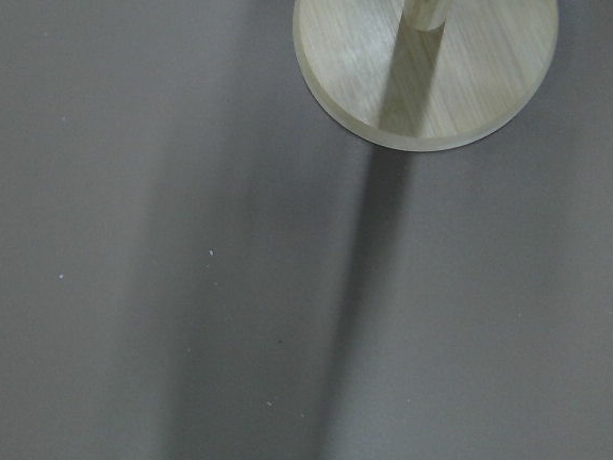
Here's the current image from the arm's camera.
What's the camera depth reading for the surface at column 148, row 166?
29.8 centimeters
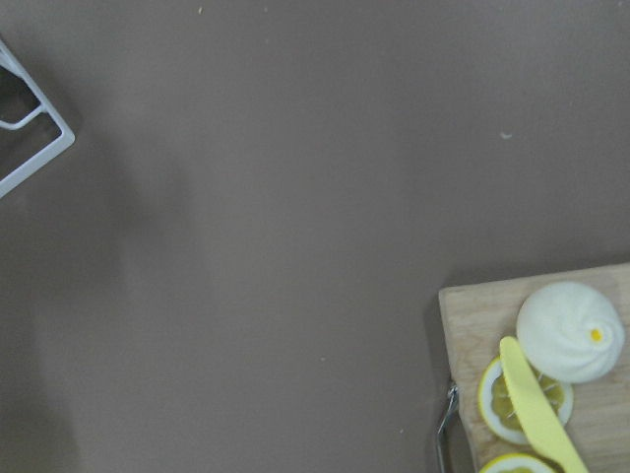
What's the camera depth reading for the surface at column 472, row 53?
32.6 centimeters
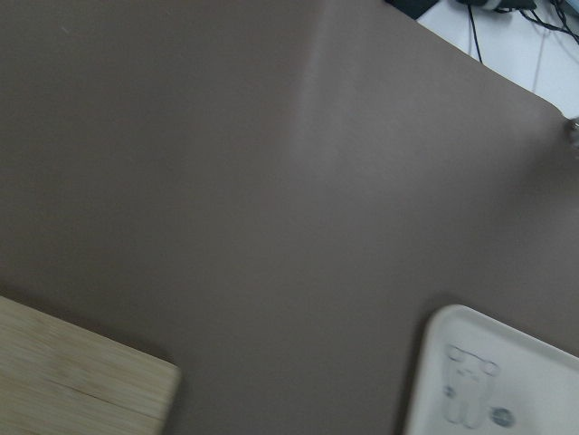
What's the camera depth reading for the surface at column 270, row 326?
33.5 centimeters
